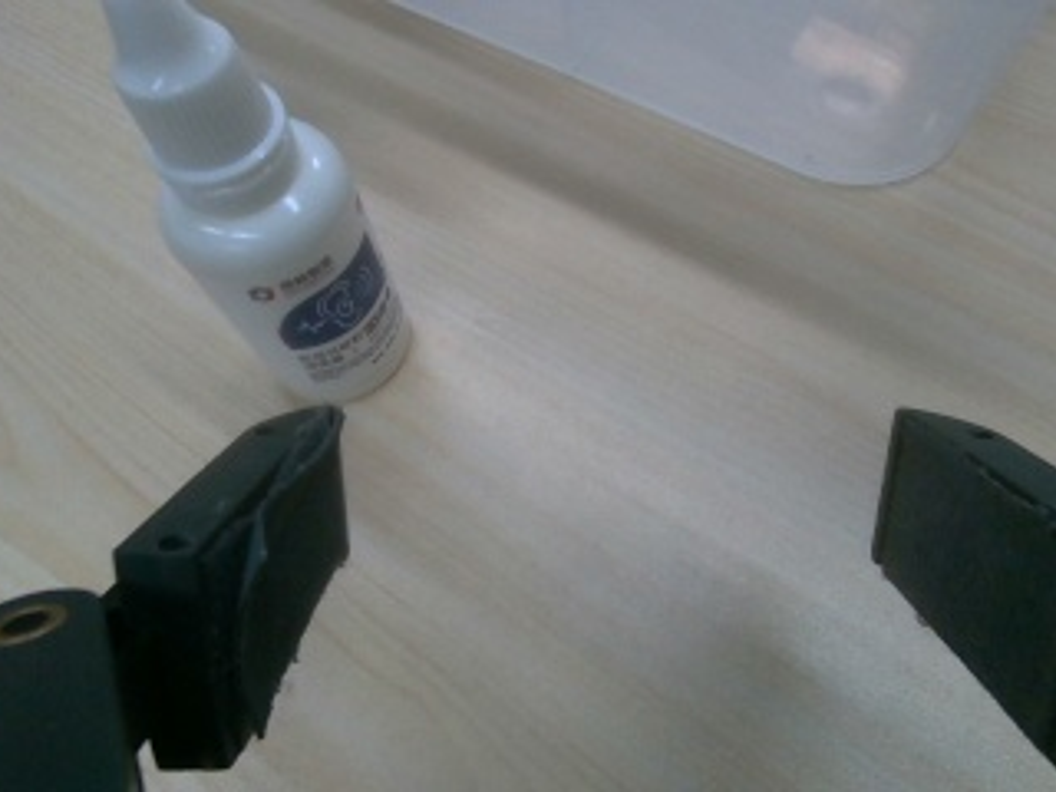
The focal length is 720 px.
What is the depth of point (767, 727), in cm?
11.9
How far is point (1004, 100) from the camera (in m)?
0.17
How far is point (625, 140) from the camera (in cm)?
17.5
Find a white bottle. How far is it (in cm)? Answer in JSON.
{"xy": [265, 229], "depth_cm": 10.4}
